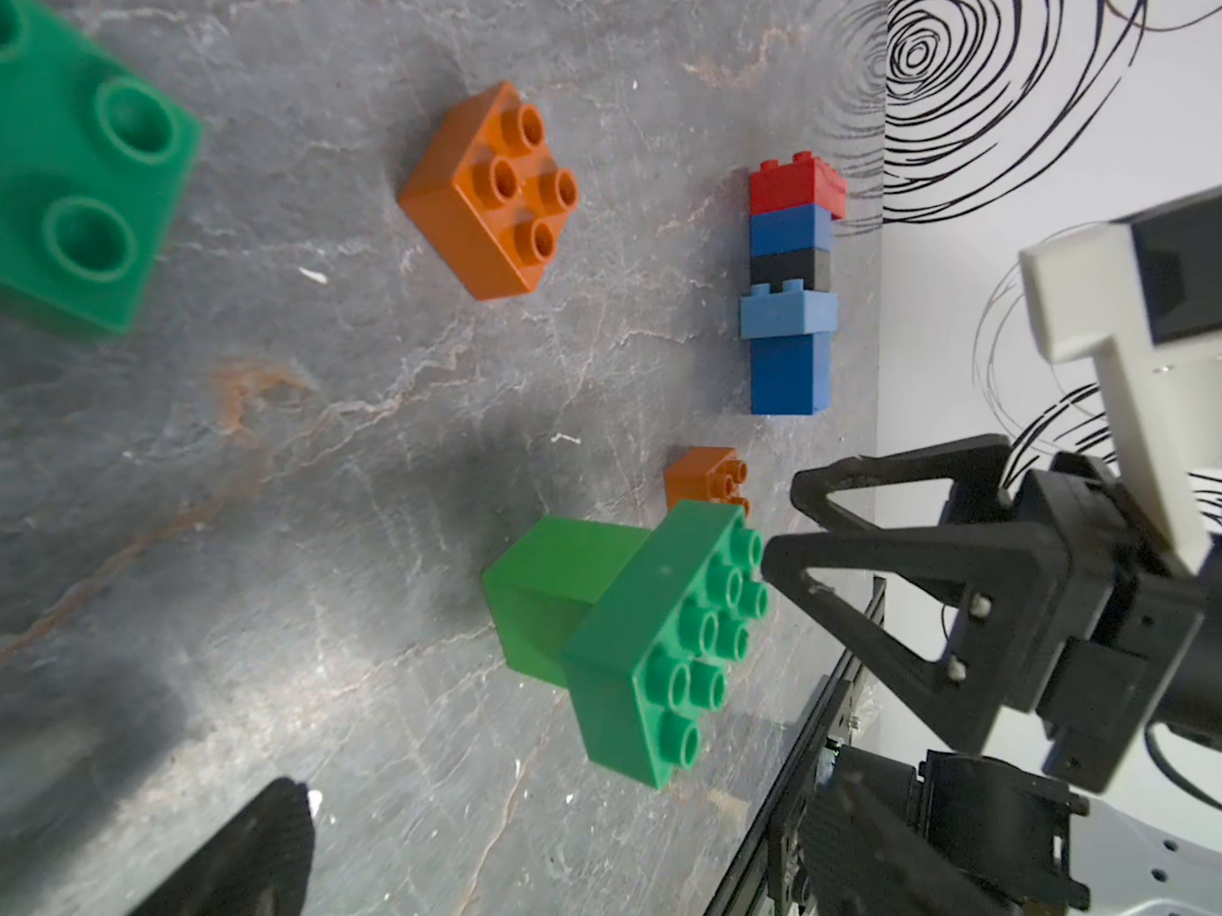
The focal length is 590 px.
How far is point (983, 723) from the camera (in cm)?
17.2
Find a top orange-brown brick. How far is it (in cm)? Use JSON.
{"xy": [487, 196], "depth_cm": 12.6}
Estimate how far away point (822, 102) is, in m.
0.398
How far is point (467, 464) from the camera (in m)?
0.155
